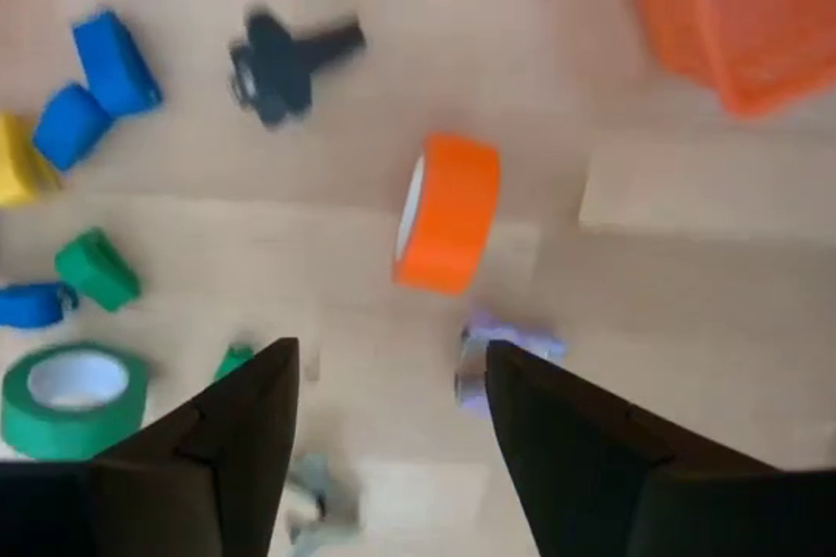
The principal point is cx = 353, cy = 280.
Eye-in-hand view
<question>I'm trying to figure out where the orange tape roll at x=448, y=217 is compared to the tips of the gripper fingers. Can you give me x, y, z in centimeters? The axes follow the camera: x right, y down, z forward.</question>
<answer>(2.2, -3.9, 5.9)</answer>
